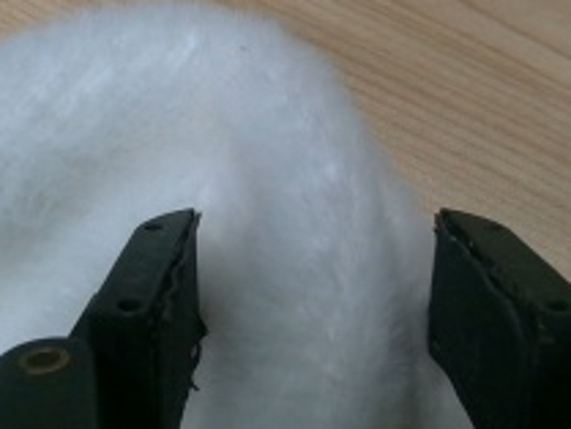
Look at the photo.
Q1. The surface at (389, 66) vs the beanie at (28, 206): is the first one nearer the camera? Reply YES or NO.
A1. NO

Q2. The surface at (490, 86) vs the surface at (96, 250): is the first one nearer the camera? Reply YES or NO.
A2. NO

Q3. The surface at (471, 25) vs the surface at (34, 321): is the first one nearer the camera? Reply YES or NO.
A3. NO

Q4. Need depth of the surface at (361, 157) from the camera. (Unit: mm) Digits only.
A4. 112

